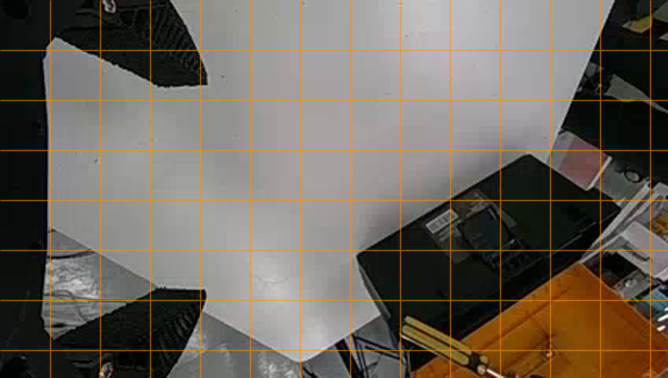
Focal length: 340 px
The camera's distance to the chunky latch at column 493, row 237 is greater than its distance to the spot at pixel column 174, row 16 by 28.7 cm.
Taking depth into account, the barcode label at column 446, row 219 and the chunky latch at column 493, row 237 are 7.0 cm apart.
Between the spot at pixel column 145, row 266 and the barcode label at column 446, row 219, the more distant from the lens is the barcode label at column 446, row 219.
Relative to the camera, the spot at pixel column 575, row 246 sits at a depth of 56.3 cm.
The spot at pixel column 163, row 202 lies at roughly 28.1 cm from the camera.
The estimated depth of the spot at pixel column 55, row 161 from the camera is 22.0 cm.
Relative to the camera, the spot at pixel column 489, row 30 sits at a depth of 32.6 cm.
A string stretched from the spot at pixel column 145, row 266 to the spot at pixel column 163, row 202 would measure 8.2 cm.
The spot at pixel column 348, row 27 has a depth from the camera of 25.4 cm.
